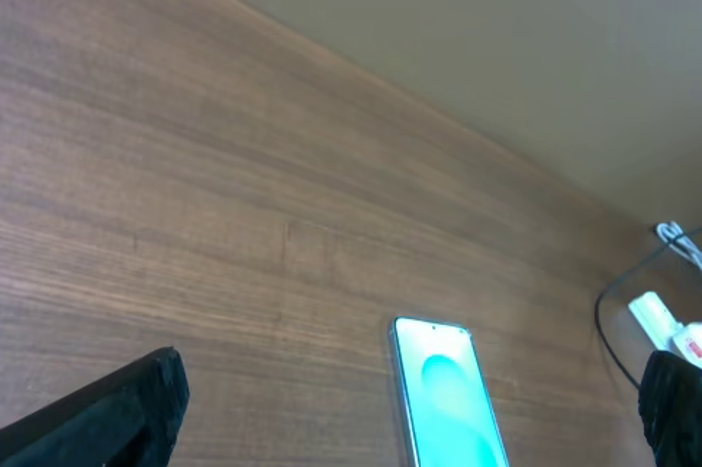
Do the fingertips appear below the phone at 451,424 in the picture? no
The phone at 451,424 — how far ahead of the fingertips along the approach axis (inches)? 5.2
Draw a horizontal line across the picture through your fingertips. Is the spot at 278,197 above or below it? above
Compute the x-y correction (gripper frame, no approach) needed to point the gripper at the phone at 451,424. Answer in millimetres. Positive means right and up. +20, -177
